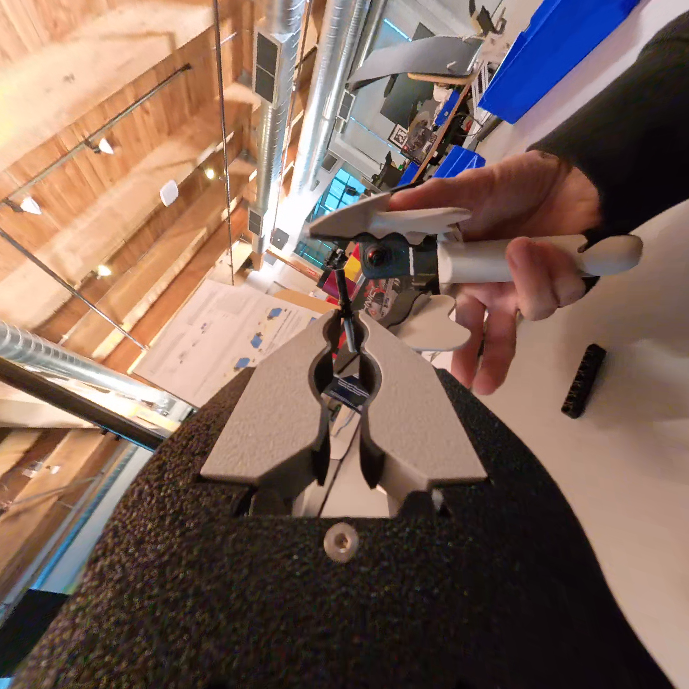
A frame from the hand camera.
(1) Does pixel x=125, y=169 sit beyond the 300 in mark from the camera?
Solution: No
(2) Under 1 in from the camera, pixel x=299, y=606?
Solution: No
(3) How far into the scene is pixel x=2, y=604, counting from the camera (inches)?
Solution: 182
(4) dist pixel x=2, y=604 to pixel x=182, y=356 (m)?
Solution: 7.68
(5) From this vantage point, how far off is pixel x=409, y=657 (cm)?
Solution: 4
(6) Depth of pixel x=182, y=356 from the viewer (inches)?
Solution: 25
